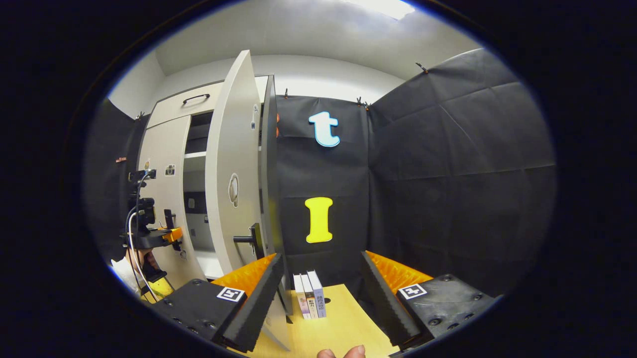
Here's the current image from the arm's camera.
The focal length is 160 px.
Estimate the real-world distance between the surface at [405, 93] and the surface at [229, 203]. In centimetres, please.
93.6
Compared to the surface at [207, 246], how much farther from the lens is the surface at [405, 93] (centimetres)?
11.0
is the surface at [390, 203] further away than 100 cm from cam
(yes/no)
no
